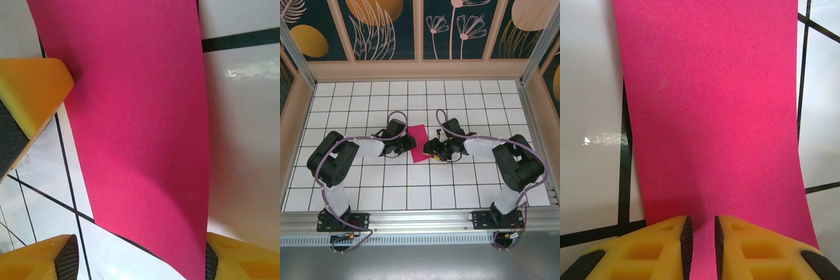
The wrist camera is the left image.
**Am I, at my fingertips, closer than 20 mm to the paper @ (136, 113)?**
no

